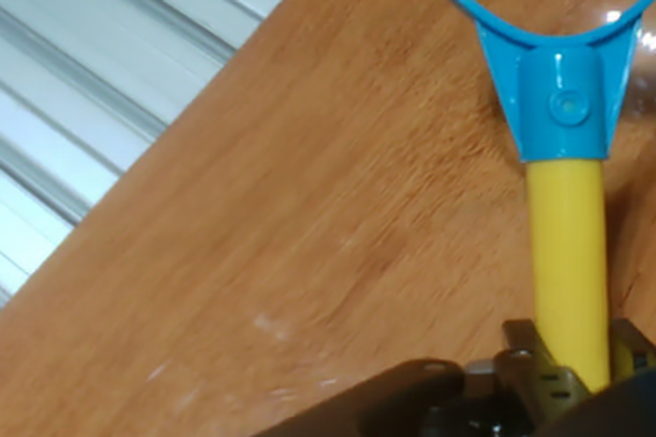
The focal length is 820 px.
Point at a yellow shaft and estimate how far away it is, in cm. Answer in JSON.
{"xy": [564, 182], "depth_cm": 17.1}
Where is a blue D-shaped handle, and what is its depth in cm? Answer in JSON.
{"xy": [568, 62], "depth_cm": 17.2}
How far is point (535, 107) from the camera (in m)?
0.174
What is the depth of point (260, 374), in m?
0.303
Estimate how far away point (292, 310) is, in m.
0.312
